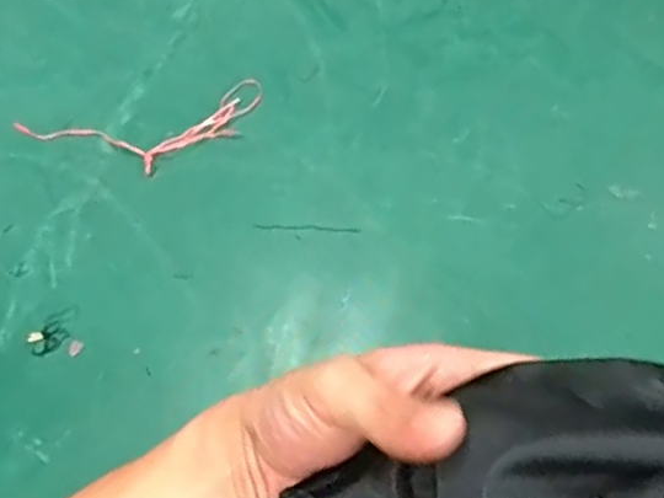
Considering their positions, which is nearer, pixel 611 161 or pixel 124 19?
pixel 611 161

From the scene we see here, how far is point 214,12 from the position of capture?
1296 mm

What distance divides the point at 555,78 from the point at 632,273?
0.333m

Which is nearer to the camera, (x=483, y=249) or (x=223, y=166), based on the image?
(x=483, y=249)

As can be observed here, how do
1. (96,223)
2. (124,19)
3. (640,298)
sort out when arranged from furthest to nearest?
(124,19), (96,223), (640,298)

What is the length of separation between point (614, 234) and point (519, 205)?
130 millimetres

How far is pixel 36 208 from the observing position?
3.670ft

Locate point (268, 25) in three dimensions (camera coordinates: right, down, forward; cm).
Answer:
(-10.1, -35.8, 126.1)

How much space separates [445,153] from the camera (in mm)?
1106

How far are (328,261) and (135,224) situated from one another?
279 millimetres

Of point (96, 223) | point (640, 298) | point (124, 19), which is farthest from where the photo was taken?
point (124, 19)

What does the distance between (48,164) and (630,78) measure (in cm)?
85.9

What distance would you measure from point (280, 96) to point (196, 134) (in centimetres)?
14.0

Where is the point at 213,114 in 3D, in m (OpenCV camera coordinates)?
(-0.177, -0.200, 1.183)

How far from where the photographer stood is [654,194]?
3.421ft

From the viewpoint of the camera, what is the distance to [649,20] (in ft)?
3.873

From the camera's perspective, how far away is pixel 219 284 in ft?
3.465

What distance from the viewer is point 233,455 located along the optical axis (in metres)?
0.344

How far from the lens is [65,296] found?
3.462 ft

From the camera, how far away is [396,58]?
121.4cm

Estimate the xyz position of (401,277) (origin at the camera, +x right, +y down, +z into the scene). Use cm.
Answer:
(9.2, 3.7, 103.4)

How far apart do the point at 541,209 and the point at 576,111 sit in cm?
17.6

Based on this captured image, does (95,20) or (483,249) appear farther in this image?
(95,20)
